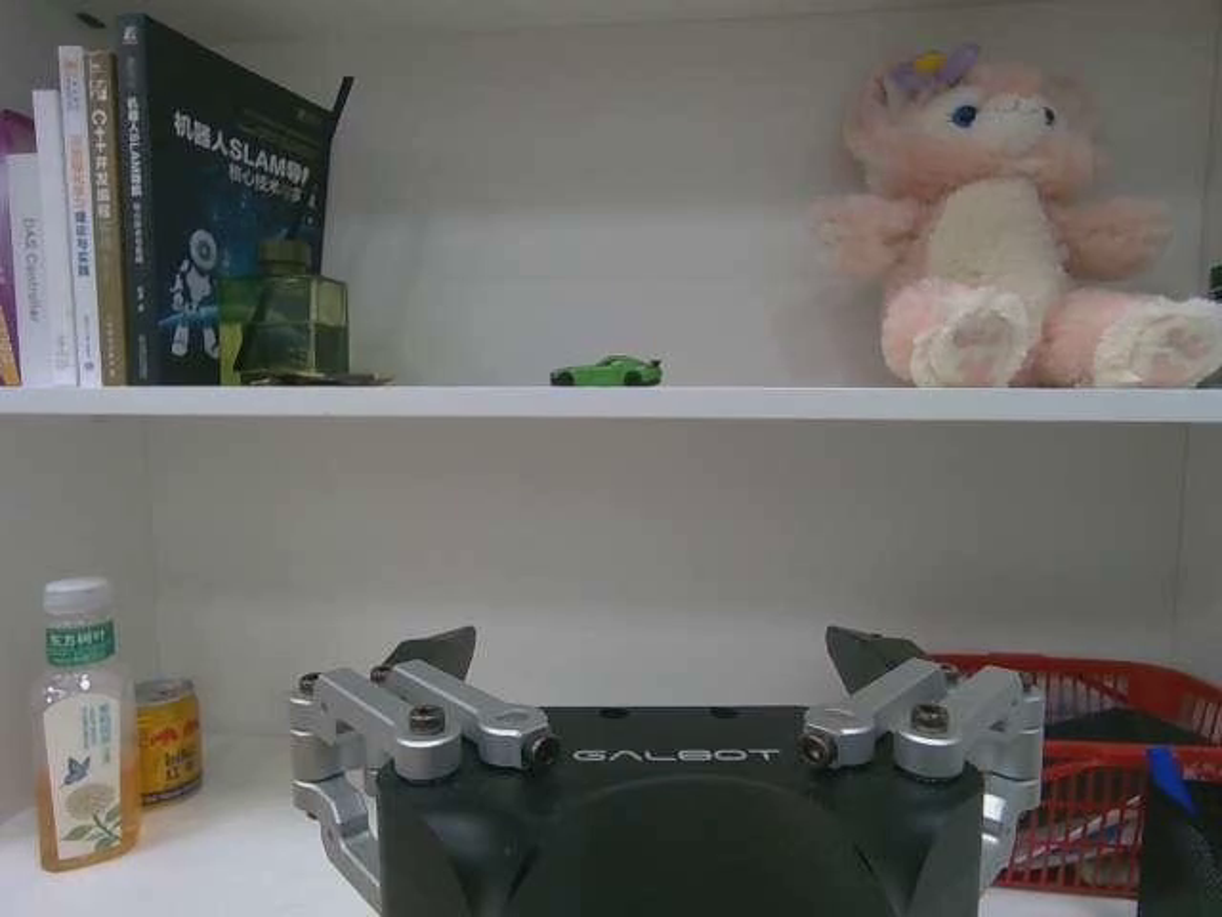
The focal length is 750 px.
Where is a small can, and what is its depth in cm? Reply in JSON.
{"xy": [167, 705], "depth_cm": 62.4}
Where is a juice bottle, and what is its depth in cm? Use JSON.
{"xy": [86, 755], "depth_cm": 53.4}
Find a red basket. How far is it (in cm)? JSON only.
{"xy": [1079, 841], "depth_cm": 50.5}
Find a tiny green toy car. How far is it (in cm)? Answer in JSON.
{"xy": [613, 371], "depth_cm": 53.8}
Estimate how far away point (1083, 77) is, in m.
0.62
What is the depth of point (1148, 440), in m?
0.64
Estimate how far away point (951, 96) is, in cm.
55.1
